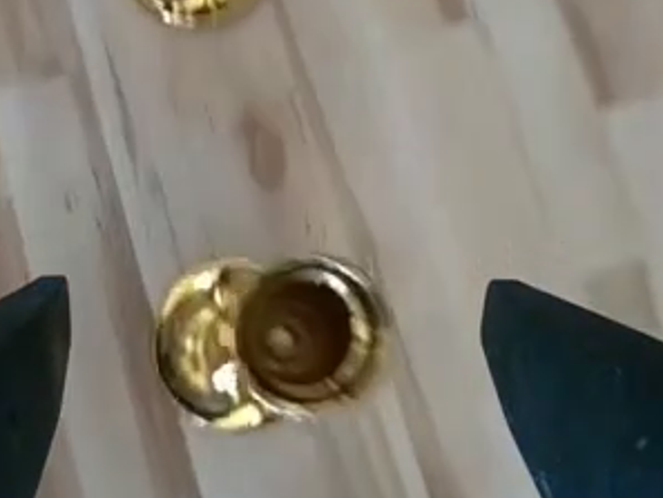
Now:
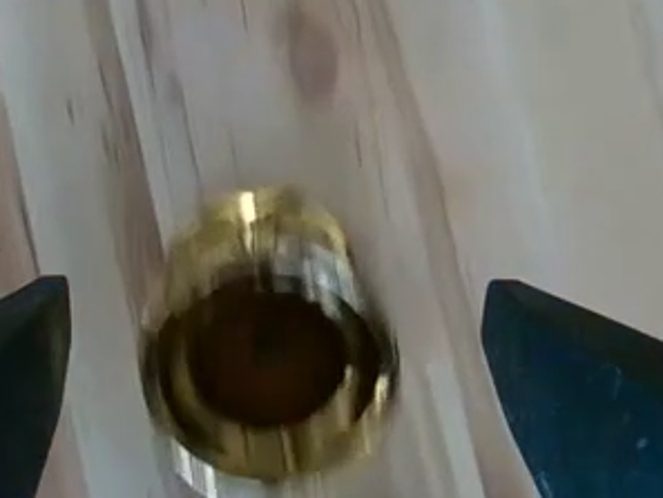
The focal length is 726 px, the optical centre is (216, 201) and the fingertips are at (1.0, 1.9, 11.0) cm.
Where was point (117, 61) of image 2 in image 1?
[106, 159]
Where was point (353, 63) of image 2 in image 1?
[298, 156]
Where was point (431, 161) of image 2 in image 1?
[366, 234]
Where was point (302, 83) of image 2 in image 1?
[259, 174]
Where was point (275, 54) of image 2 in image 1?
[236, 150]
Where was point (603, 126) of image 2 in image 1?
[494, 200]
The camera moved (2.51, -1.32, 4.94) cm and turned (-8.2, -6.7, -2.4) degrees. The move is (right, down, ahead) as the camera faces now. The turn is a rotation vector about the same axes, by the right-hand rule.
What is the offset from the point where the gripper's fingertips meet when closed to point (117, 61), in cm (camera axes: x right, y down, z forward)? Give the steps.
In image 1: (106, 159)
Lens distortion: small
With the camera's turn undone = (106, 159) rotated by (8.2, 6.7, 2.4) degrees = (195, 51)
Shift in x = 195 - 117 = 78 px
Pixels from centre = 195 - 216 = -21 px
Depth = (focal length * move right - pixels from centre * move ahead) / shift = (726 * 2.51 - (-21) * 4.94) / 78 = (1822.26 - (-103.74)) / 78 = 1926 / 78 = 24.7 cm
Right of the camera = (x - centre x) * depth / focal length = (117 - 216) * 24.7 / 726 = -3.4 cm
Down from the camera = (y - centre y) * depth / focal length = (61 - 201) * 24.7 / 726 = -4.8 cm
Offset = (right, down, depth) - fingertips = (-3.4, -4.8, 24.7) - (1.0, 1.9, 11.0) = (-4.4, -6.7, 13.7) cm
Between the fingers? no
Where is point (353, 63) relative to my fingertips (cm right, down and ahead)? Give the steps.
In image 1: (298, 156)
Lens distortion: small
With the camera's turn undone = (298, 156) rotated by (8.2, 6.7, 2.4) degrees = (392, 53)
Shift in x = 392 - 353 = 39 px
Pixels from centre = 392 - 216 = 176 px
Depth = (focal length * move right - pixels from centre * move ahead) / shift = (726 * 2.51 - 176 * 4.94) / 39 = (1822.26 - 869.44) / 39 = 952.82 / 39 = 24.4 cm
Right of the camera = (x - centre x) * depth / focal length = (353 - 216) * 24.4 / 726 = 4.6 cm
Down from the camera = (y - centre y) * depth / focal length = (63 - 201) * 24.4 / 726 = -4.6 cm
Offset = (right, down, depth) - fingertips = (4.6, -4.6, 24.4) - (1.0, 1.9, 11.0) = (3.6, -6.5, 13.4) cm
Between the fingers? no
